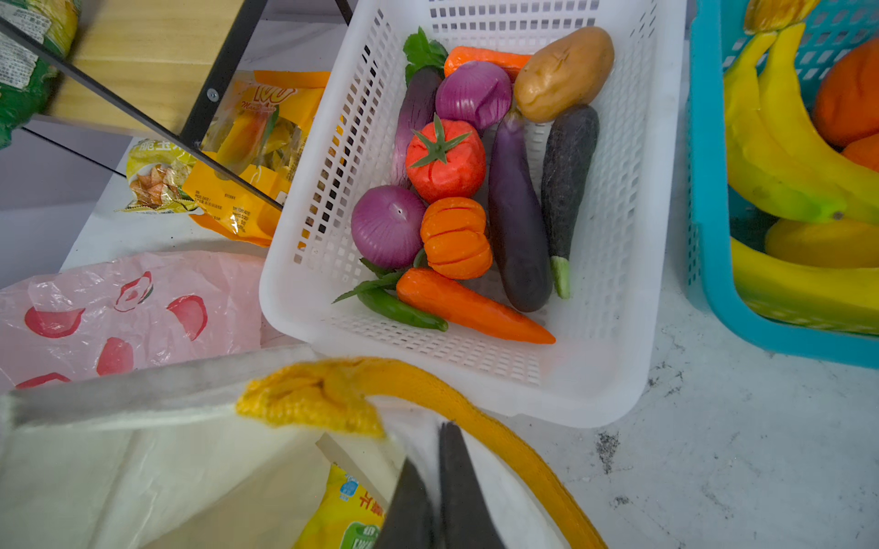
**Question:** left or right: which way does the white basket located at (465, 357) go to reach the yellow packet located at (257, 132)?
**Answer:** left

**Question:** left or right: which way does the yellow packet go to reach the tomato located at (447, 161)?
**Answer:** right

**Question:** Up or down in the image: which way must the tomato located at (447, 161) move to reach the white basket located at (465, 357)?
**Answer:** down

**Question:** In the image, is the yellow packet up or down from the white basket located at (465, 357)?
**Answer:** up

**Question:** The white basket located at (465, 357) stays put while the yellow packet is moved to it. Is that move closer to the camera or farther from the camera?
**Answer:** closer

